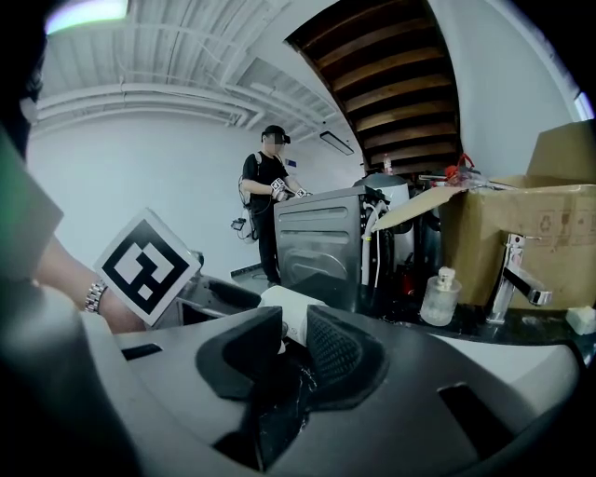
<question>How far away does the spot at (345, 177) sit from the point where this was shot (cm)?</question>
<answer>358.5 centimeters</answer>
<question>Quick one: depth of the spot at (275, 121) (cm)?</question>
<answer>203.6 centimeters</answer>
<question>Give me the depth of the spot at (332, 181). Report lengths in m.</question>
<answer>3.236 meters</answer>
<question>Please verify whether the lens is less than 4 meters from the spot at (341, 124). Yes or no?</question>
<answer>Yes</answer>
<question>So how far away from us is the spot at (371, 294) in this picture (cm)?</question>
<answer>31.0 centimeters</answer>
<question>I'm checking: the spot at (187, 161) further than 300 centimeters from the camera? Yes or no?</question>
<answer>No</answer>
